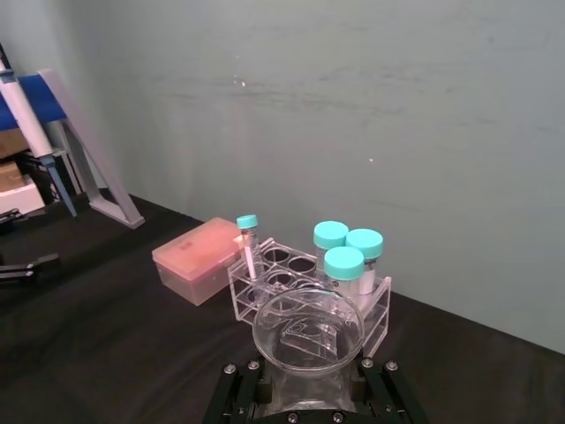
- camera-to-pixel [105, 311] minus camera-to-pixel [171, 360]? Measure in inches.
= 2.9
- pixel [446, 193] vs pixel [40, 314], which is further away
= pixel [446, 193]
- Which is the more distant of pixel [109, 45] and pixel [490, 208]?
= pixel [109, 45]
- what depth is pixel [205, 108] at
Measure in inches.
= 35.8
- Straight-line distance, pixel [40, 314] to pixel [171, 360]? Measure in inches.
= 8.5
